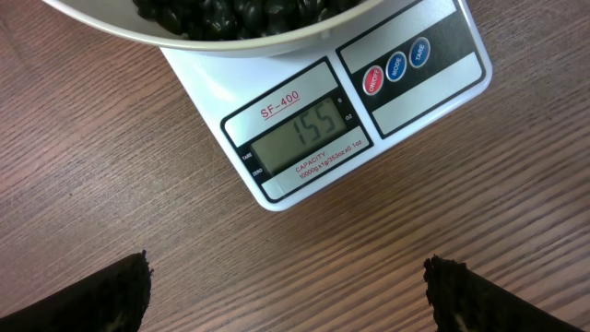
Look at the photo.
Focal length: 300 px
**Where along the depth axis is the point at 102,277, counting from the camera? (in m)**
around 0.075 metres

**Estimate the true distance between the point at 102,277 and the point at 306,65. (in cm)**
around 12.8 centimetres

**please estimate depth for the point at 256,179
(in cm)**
around 16.8 centimetres

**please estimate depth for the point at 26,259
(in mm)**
around 191 millimetres

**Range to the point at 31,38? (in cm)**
around 17.8 centimetres

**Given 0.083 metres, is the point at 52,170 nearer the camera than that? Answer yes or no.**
no

